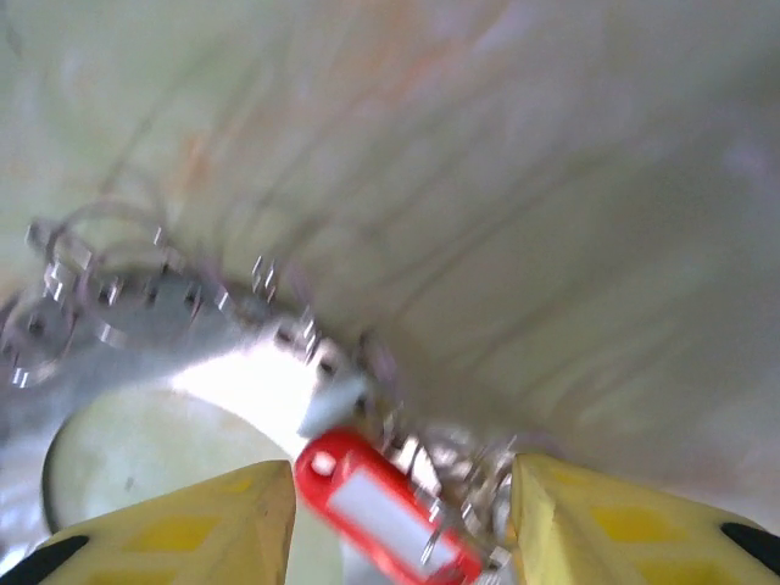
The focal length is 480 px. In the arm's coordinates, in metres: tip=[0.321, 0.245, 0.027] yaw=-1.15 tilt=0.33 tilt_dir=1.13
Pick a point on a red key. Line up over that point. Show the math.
Red key: at (390, 512)
Going straight down, the gripper lands at: (415, 444)
Gap right in the image ≈ -0.006 m
Gap up in the image ≈ -0.016 m
Image right, in the arm's axes = (cos(yaw), sin(yaw)) = (cos(-1.15), sin(-1.15)) = (0.408, -0.913)
Image up, in the arm's axes = (-sin(yaw), cos(yaw)) = (0.913, 0.408)
Move = gap right × image right + gap up × image up = -0.006 × (0.408, -0.913) + (-0.016) × (0.913, 0.408) = (-0.017, -0.001) m
New position = tip + move = (0.321, 0.245) + (-0.017, -0.001) = (0.304, 0.244) m
Distance to move = √((-0.017)² + (-0.001)²) = 0.017 m
Lined up to begin with (within 0.02 m)? 0.017 < 0.02, so yes
